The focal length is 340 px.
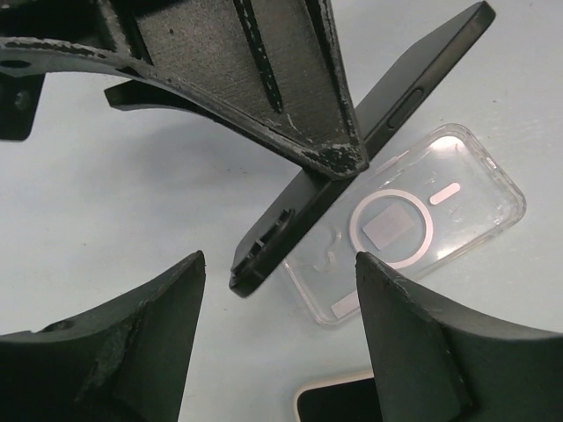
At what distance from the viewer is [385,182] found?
24.0 cm

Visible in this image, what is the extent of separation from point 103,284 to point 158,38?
0.927 ft

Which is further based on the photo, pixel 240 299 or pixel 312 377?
pixel 240 299

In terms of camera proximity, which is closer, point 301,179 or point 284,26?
point 284,26

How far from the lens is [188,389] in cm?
27.9

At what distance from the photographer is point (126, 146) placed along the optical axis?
33.0 cm

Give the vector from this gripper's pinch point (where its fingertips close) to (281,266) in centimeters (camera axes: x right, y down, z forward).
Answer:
(-0.1, 2.3, 11.2)

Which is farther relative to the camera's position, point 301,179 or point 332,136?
point 301,179

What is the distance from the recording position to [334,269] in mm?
246

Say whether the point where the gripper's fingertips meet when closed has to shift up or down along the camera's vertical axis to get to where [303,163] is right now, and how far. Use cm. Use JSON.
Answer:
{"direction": "up", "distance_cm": 3.5}

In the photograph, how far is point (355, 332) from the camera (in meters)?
0.24

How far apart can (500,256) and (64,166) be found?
39.9 cm

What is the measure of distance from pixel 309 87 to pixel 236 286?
7.7 centimetres

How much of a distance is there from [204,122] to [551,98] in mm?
251

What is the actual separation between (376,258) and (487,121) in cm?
15.9

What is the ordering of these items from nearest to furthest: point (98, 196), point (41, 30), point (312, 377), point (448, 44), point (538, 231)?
point (41, 30) → point (448, 44) → point (538, 231) → point (312, 377) → point (98, 196)

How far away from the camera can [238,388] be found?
263mm

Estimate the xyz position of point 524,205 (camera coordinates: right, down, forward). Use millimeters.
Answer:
(147, -5, 209)

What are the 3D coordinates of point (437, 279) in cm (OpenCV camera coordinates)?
(9.9, 4.2, 22.2)

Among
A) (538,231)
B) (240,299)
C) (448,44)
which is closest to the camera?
(448,44)

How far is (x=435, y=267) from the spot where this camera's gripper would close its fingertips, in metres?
0.13

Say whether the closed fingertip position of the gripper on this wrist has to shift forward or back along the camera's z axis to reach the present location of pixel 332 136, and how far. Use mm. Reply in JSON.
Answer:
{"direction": "back", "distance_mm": 33}

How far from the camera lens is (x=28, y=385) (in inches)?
1.96

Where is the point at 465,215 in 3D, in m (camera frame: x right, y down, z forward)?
(0.117, 0.001, 0.220)

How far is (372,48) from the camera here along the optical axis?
25.3 cm

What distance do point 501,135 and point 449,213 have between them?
0.06 m

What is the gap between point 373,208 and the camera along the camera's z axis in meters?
0.24
